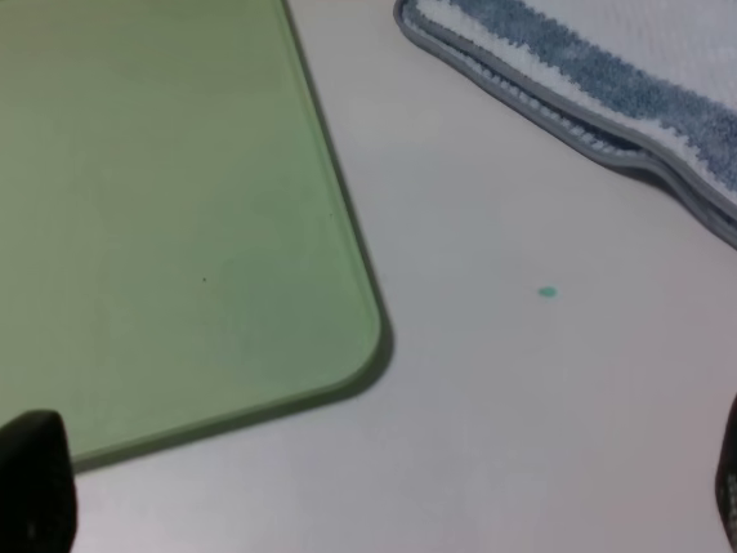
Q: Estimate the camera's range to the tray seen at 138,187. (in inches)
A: Around 17.8 in.
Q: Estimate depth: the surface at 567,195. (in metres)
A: Around 0.428 m.
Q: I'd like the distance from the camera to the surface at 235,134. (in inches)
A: Around 18.4 in.
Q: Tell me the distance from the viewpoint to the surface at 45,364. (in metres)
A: Around 0.395 m.
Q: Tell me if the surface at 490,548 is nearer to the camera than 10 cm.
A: No.
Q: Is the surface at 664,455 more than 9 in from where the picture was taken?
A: Yes.
